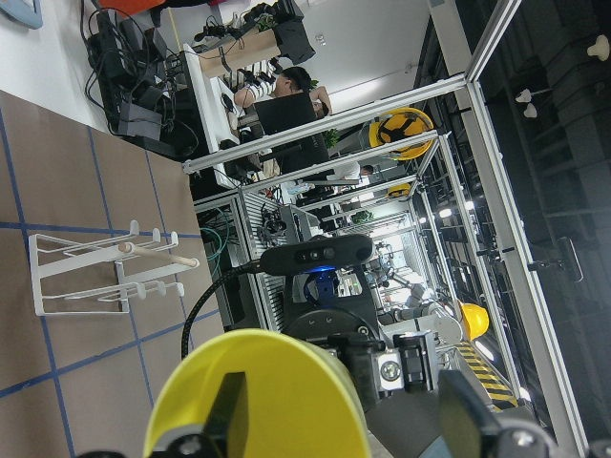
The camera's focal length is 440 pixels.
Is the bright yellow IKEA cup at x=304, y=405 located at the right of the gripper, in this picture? no
